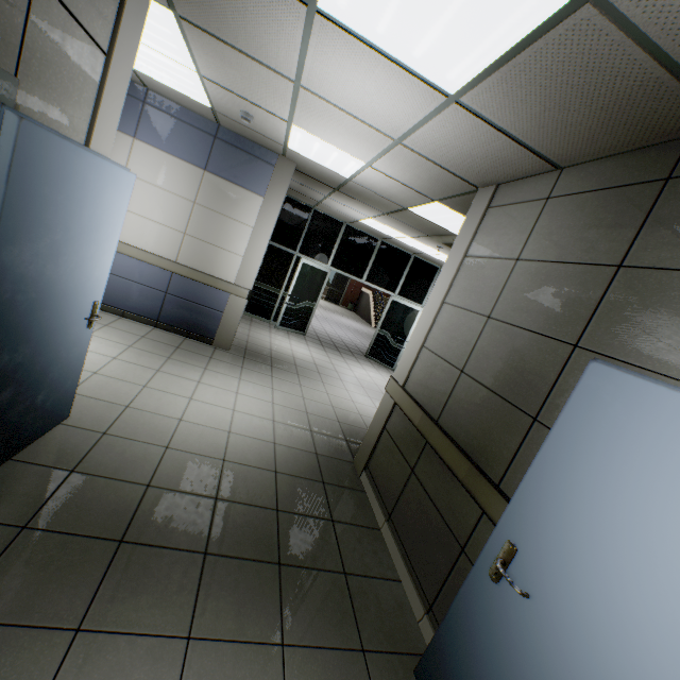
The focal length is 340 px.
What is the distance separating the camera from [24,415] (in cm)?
222

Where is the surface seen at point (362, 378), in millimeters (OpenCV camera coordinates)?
(521, 885, 7758)

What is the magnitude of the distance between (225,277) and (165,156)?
1913 mm

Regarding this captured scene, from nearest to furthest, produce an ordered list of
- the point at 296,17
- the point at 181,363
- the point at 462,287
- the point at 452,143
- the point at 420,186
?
the point at 296,17 < the point at 452,143 < the point at 462,287 < the point at 420,186 < the point at 181,363

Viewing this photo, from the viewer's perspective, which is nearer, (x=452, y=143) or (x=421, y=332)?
(x=452, y=143)

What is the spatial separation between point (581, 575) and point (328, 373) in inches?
229

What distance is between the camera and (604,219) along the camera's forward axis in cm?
206

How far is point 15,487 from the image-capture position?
2.10m

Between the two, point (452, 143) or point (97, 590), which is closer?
point (97, 590)

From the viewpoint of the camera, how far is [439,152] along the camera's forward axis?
3039mm

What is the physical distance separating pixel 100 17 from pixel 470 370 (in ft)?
10.5

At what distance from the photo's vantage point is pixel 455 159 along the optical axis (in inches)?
120

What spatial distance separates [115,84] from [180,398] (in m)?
2.86

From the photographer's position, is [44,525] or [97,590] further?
[44,525]

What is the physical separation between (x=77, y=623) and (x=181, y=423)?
6.25 feet

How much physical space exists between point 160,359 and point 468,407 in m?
3.93

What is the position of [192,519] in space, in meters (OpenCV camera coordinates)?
(-1.04, 1.26, 2.40)

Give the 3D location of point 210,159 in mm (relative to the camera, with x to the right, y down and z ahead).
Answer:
(-1955, -2727, 5148)

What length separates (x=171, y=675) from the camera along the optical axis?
1.56 metres

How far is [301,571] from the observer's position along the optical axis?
2.35 m

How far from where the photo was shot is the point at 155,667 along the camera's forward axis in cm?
156

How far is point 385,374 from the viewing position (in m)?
9.06

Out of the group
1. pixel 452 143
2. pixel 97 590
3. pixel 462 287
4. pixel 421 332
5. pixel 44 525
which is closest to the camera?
pixel 97 590
